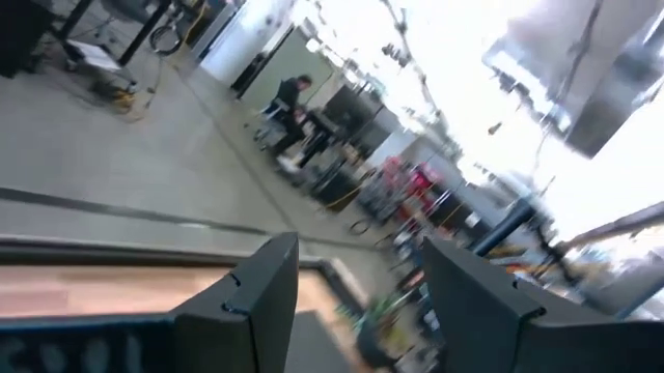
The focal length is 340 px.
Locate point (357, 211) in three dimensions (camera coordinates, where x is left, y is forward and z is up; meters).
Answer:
(-0.286, 4.313, -0.283)

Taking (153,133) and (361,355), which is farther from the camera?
(153,133)

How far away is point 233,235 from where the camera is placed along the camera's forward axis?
255.7 centimetres

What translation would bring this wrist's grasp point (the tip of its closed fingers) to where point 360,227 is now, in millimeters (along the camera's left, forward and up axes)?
(-317, 4208, -464)

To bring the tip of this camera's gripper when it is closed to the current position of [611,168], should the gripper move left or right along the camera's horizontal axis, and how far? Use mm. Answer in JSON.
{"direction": "right", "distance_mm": 1949}

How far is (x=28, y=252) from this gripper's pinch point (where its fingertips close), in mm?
395

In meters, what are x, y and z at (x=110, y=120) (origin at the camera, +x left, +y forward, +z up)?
(1.623, 2.405, 0.500)

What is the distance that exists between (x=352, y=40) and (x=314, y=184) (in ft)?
6.26

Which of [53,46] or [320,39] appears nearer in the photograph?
[53,46]

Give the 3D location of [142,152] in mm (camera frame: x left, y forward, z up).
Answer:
(1391, 2413, 268)

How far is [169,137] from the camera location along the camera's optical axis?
9.598ft

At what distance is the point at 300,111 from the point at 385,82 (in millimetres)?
1120

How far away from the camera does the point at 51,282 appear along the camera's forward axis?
0.34m

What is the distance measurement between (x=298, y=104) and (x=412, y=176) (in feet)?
5.56

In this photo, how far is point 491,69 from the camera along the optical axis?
10.983 ft

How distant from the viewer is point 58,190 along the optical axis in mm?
1608

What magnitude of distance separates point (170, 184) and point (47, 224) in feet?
3.16

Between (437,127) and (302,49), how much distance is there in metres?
2.16

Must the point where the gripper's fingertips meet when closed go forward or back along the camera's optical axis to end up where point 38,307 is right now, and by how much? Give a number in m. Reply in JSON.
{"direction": "forward", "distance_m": 0.209}

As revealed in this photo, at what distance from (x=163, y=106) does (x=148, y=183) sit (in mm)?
1469

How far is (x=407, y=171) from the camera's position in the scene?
13.625 ft

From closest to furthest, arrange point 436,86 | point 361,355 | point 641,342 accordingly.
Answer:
point 641,342 → point 361,355 → point 436,86

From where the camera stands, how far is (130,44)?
3.09m

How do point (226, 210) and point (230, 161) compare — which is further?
point (230, 161)

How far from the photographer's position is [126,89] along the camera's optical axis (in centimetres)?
283.6

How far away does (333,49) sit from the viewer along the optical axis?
4.45 m

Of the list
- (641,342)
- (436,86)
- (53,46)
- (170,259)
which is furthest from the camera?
(436,86)
